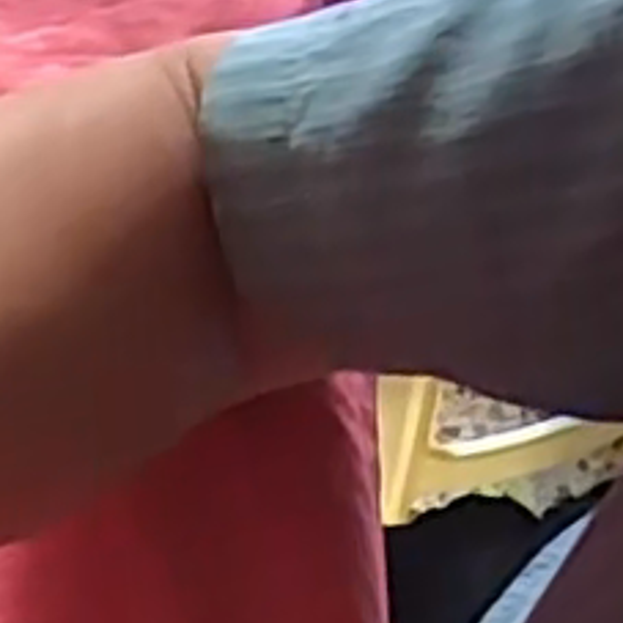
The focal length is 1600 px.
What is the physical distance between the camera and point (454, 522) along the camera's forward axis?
685mm

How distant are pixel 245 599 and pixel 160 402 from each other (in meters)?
0.080

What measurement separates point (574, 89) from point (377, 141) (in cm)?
4.8

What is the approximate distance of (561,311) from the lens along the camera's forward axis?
34.7cm

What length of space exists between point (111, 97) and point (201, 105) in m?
0.022

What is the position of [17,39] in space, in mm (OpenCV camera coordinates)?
(-95, -87, 511)

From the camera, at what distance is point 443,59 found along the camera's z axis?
347mm

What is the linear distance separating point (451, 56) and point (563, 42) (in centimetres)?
2.9

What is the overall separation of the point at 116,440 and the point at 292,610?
0.285 feet

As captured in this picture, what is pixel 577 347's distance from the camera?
35.1cm

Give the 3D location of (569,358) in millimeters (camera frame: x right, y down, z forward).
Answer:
(57, 10, 354)

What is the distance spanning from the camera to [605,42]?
0.322 meters

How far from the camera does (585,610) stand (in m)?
0.402

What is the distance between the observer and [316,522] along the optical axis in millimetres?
448

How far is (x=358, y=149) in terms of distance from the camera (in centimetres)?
35.3

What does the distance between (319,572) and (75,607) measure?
0.067 metres

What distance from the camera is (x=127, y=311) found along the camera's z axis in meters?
0.368

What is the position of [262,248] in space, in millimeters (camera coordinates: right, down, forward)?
(-12, -15, 377)
